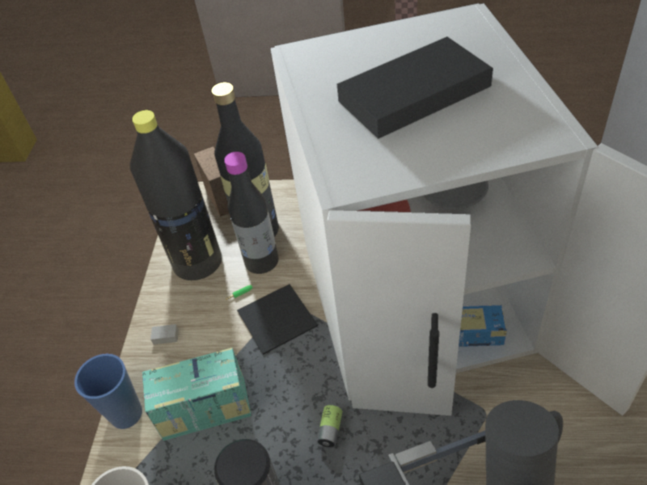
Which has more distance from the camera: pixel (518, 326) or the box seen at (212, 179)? the box seen at (212, 179)
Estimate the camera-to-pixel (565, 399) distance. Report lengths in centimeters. 90.8cm
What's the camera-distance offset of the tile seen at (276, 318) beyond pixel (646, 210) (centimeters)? 38.0cm
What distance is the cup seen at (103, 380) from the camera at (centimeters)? 92.7cm
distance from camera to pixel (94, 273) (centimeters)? 215.7cm
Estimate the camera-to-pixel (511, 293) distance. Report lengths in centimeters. 99.0cm
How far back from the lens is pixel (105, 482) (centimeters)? 79.1cm
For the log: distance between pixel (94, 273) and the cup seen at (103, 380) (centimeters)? 131.0cm
